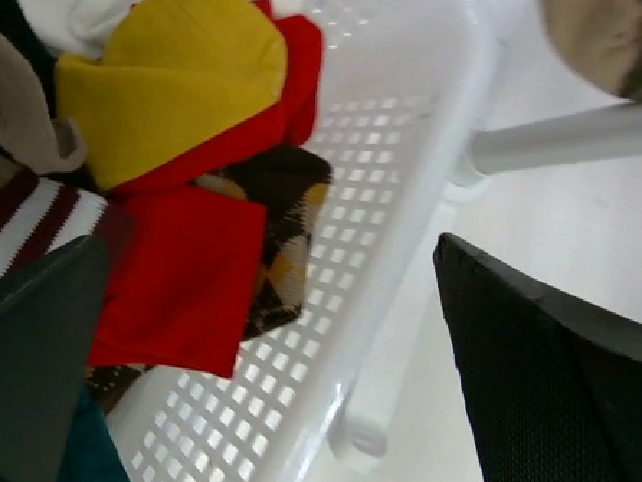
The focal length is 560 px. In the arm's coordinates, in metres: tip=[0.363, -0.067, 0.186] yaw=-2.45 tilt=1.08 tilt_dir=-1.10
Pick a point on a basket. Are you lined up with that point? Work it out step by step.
Basket: pixel (213, 448)
Going straight down, the gripper lands at: (177, 258)
Gap right in the picture ≈ 0.014 m
Gap up in the picture ≈ -0.078 m
Picture right, in the arm's axes = (cos(yaw), sin(yaw)) = (cos(-2.45), sin(-2.45)) = (-0.770, -0.638)
Picture up, in the arm's axes = (-sin(yaw), cos(yaw)) = (0.638, -0.770)
Move = gap right · picture right + gap up · picture up = 0.014 · (-0.770, -0.638) + (-0.078) · (0.638, -0.770) = (-0.061, 0.051) m
Target = tip + move = (0.363, -0.067) + (-0.061, 0.051) = (0.302, -0.016) m
Length of the move = √((-0.061)² + 0.051²) = 0.080 m
Lined up (within 0.02 m)? 0.080 ≥ 0.02, so no
